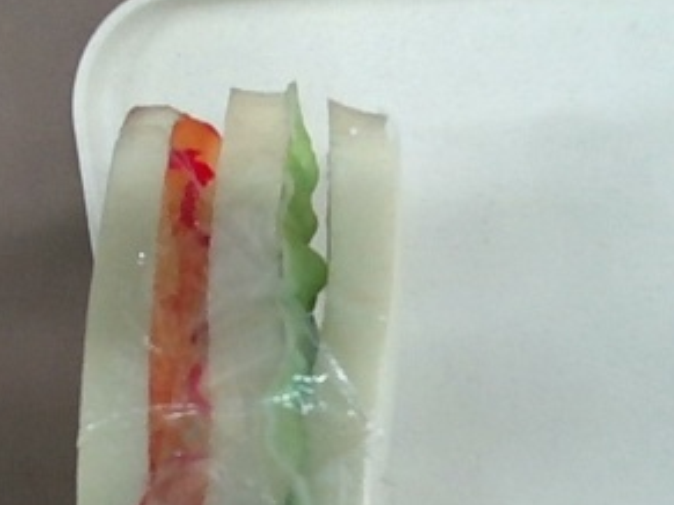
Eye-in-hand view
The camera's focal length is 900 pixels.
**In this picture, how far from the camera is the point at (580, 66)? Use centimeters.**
around 24.8 cm

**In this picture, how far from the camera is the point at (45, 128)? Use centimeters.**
around 26.9 cm

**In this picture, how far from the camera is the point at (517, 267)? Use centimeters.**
around 25.8 cm

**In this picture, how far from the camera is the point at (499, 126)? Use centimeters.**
around 25.2 cm

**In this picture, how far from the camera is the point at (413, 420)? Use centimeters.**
around 27.0 cm

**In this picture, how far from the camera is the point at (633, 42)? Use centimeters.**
around 24.5 cm

